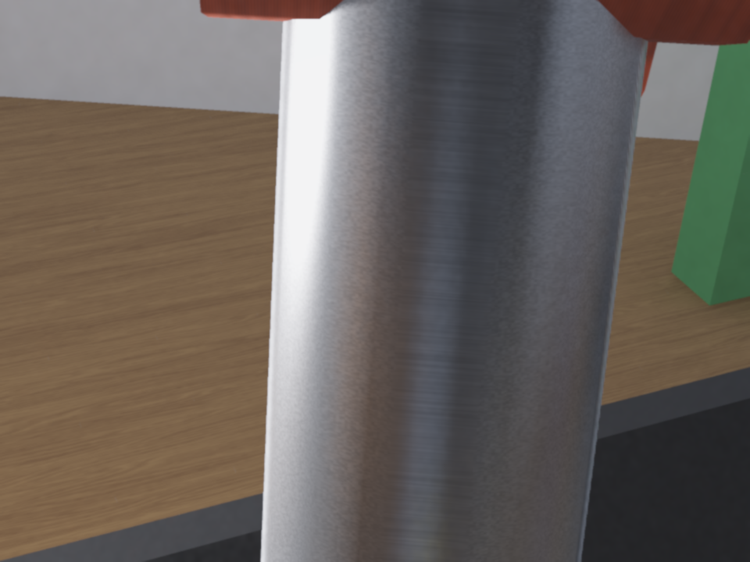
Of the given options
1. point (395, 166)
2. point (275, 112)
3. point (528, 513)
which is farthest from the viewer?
point (275, 112)

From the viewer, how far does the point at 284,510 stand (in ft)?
1.185

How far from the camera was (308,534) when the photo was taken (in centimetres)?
35.3

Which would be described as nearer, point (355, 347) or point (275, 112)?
point (355, 347)

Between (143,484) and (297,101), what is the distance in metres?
1.806

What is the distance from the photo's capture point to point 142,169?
9.305 feet

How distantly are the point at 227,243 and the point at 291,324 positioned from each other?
2.302 metres

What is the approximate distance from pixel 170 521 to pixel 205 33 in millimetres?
2485

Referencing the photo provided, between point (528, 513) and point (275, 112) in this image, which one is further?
point (275, 112)

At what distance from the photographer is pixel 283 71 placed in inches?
13.47

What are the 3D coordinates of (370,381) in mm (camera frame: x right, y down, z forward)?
(-1, 23, 331)

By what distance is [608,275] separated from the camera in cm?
33.9

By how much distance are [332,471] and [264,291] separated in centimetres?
217.4

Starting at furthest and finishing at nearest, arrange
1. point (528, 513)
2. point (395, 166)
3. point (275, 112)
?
point (275, 112) → point (528, 513) → point (395, 166)

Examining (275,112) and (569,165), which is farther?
(275,112)

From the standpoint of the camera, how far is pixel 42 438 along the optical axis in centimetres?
214.5

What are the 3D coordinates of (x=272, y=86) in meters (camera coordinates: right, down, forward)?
(-0.213, -0.404, 3.041)

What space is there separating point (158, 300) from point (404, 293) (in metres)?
2.178

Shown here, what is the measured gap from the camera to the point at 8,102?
303.5cm

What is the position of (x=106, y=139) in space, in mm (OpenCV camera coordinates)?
(-536, -283, 2930)

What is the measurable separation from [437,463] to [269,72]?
2741 mm

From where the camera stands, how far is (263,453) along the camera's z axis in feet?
7.058

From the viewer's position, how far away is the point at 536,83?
0.305 m
